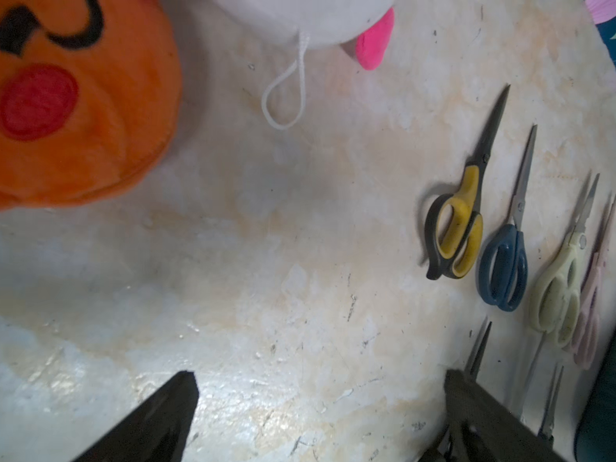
* **gripper advance to level with the pale-pink shears located at column 589, row 324:** 17.6 cm
* **sideways offset of the yellow-black scissors from fingertips:** 10.2 cm right
* **the cream shears located at column 556, row 296 distance from fingertips:** 30.1 cm
* **finger alignment to the orange plush:** 6.9 cm left, then 8.7 cm up
